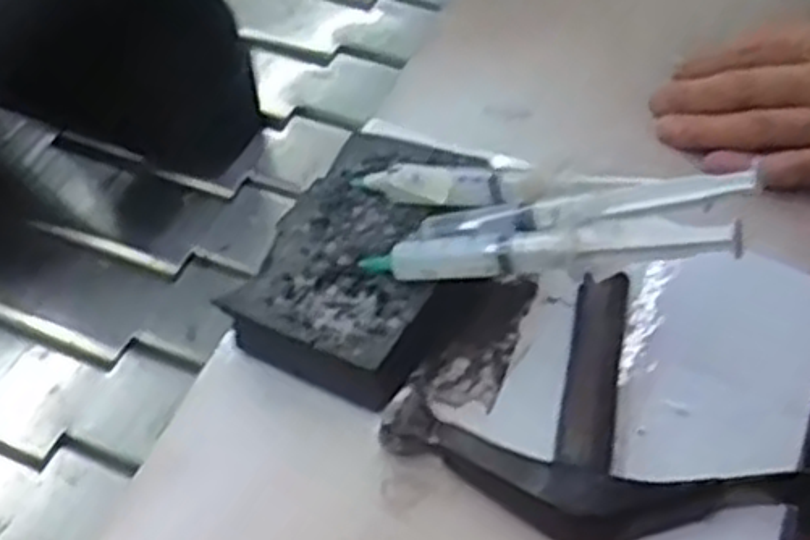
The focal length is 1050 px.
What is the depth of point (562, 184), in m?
0.431
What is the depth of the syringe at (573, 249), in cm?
41.5
